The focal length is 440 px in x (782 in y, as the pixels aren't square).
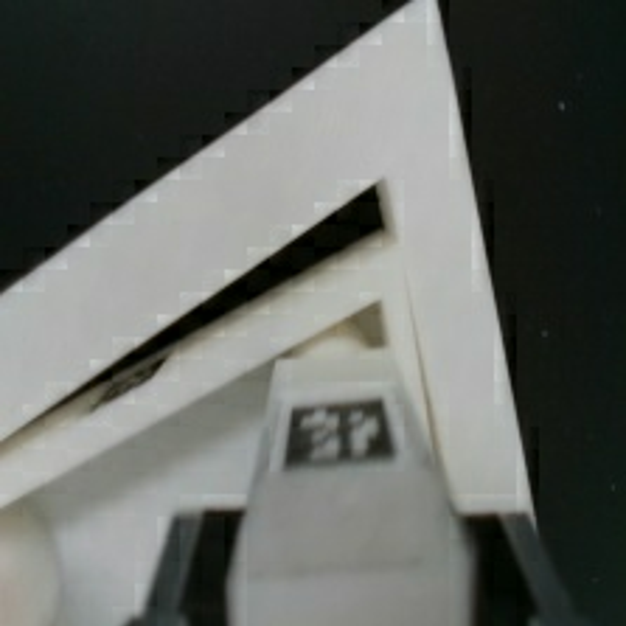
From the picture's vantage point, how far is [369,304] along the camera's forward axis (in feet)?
0.388

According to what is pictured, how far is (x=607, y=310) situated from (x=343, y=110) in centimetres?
9.7

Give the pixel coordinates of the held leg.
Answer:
[338, 450]

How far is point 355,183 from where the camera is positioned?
11.7cm

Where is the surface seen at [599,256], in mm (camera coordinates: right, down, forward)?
(92, -10, 142)

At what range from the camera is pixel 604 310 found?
0.471 feet

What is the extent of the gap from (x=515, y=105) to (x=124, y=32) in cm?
12.3

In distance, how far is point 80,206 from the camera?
0.143 metres

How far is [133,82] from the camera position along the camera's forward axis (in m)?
0.140

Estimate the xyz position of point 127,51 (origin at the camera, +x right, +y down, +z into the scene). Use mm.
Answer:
(-58, -46, 139)

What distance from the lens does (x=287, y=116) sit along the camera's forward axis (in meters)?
0.116

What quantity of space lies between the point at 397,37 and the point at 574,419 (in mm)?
95

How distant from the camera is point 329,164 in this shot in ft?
0.382

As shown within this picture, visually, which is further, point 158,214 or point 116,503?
point 116,503

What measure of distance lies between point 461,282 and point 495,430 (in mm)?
26

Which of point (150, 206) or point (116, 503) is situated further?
point (116, 503)

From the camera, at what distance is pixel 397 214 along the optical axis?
11.8 centimetres
